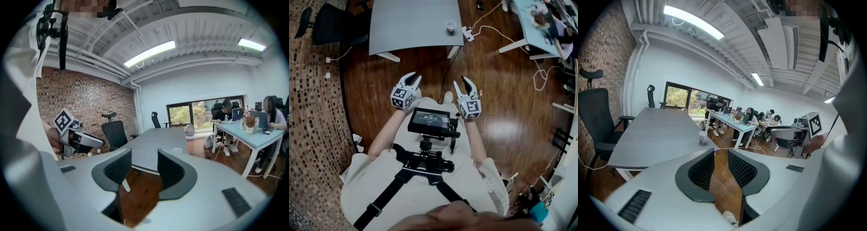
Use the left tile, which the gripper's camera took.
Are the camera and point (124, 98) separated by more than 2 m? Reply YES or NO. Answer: YES
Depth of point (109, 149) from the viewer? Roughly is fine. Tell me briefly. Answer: In camera coordinates, point (109, 149) has a depth of 1.7 m.
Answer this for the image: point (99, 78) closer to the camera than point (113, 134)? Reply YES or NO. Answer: NO
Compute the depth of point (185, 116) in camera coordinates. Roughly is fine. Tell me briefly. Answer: Looking through the camera, point (185, 116) is about 2.4 m away.
